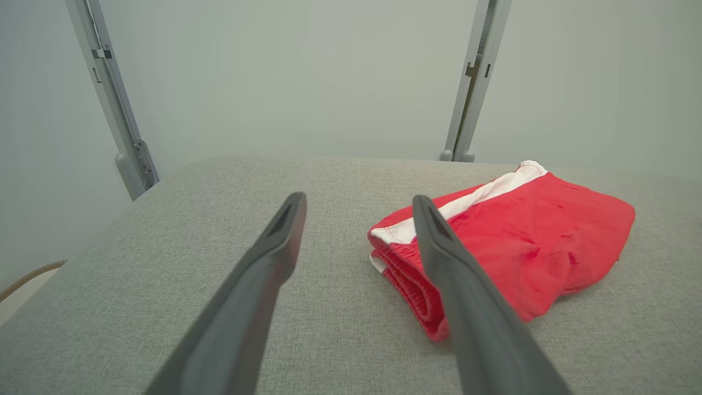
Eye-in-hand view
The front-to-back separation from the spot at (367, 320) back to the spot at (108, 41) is 19 inches.
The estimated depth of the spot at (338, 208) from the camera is 13 inches.
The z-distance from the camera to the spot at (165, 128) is 32 inches.
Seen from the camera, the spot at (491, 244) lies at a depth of 9 inches.
